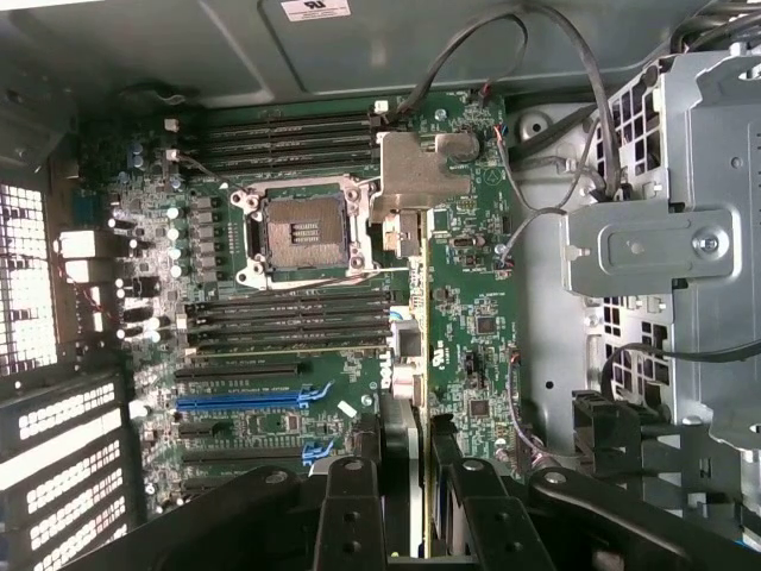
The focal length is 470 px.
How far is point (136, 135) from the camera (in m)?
0.33
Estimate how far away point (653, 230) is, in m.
0.24
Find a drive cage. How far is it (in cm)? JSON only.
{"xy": [679, 250], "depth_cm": 24.1}
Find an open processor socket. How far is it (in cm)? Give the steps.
Location: (303, 231)
Opposite edges: (244, 237), (366, 228)
Apparent size = √((366 − 244)² + (237 − 228)²) = 122 px
Physical size ≈ 8.7 cm
Distance = focal length × physical size ÷ apparent size = 470 × 8.7 ÷ 122 = 33.5 cm
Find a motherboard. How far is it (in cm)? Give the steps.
Location: (457, 309)
Opposite edges: (87, 317), (513, 284)
Apparent size = √((513 − 87)² + (317 − 284)²) = 427 px
Physical size ≈ 30.0 cm
Distance = focal length × physical size ÷ apparent size = 470 × 30.0 ÷ 427 = 33.0 cm
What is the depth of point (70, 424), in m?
0.29
